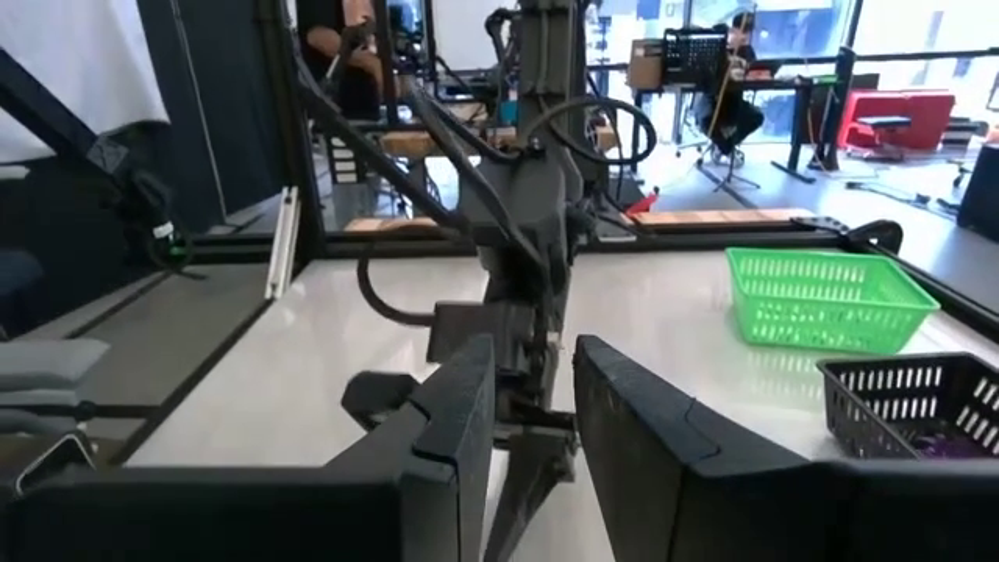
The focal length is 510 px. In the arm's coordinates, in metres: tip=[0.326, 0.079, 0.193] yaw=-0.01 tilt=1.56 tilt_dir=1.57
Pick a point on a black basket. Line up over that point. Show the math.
Black basket: at (913, 403)
Where the gripper would land: below the picture
Error right in the picture ≈ 0.277 m
Error up in the picture ≈ 0.205 m
Picture right, in the arm's axes = (cos(yaw), sin(yaw)) = (cos(-0.01), sin(-0.01)) = (1.000, -0.010)
Picture up, in the arm's axes = (-sin(yaw), cos(yaw)) = (0.010, 1.000)
Move = error right × picture right + error up × picture up = 0.277 × (1.000, -0.010) + 0.205 × (0.010, 1.000) = (0.279, 0.202) m
New position = tip + move = (0.326, 0.079) + (0.279, 0.202) = (0.605, 0.281) m
Length of the move = √(0.279² + 0.202²) = 0.344 m
Already lined up (within 0.02 m)? 0.344 ≥ 0.02, so no
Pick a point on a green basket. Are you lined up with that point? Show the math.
Green basket: at (820, 302)
Where the gripper would land: below the picture
Error right in the picture ≈ 0.258 m
Error up in the picture ≈ 0.299 m
Picture right, in the arm's axes = (cos(yaw), sin(yaw)) = (cos(-0.01), sin(-0.01)) = (1.000, -0.010)
Picture up, in the arm's axes = (-sin(yaw), cos(yaw)) = (0.010, 1.000)
Move = error right × picture right + error up × picture up = 0.258 × (1.000, -0.010) + 0.299 × (0.010, 1.000) = (0.261, 0.296) m
New position = tip + move = (0.326, 0.079) + (0.261, 0.296) = (0.587, 0.375) m
Length of the move = √(0.261² + 0.296²) = 0.395 m
Lined up (within 0.02 m)? 0.395 ≥ 0.02, so no
